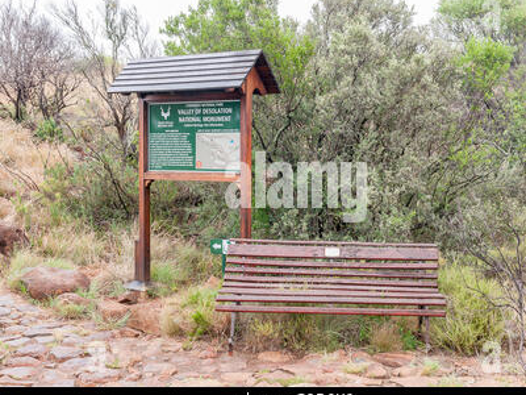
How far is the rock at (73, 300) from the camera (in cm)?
534.0
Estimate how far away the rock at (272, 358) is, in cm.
415.6
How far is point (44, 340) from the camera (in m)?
4.449
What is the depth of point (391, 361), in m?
4.086
